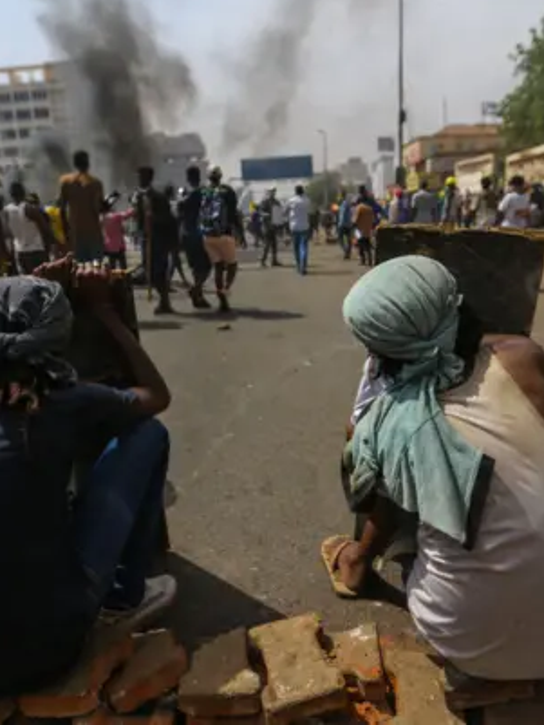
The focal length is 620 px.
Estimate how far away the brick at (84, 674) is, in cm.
162.7
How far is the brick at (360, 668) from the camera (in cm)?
172.2
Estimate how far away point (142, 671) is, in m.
1.69
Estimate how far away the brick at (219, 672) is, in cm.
162.7
